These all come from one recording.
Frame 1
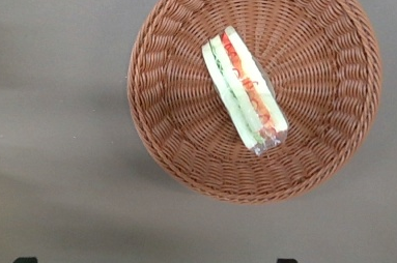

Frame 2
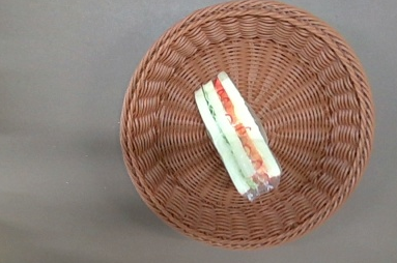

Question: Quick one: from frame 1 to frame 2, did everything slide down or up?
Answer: down

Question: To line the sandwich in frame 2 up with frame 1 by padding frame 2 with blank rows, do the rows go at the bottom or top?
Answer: bottom

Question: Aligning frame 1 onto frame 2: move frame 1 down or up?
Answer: down

